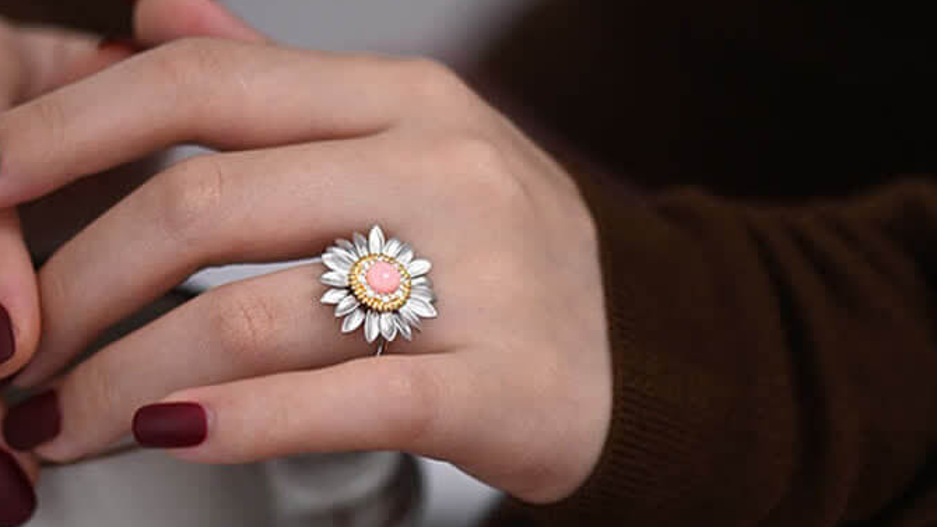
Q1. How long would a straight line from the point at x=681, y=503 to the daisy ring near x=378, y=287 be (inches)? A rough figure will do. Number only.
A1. 3

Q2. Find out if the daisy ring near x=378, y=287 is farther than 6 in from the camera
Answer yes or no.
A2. Yes

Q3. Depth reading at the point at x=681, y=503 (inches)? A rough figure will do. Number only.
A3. 16

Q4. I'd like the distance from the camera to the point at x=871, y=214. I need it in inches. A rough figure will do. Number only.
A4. 18

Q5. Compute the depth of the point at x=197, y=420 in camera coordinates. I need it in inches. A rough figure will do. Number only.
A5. 14

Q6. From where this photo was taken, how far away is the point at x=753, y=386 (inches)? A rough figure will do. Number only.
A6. 16

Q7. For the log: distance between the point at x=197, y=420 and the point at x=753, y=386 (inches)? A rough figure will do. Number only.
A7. 5

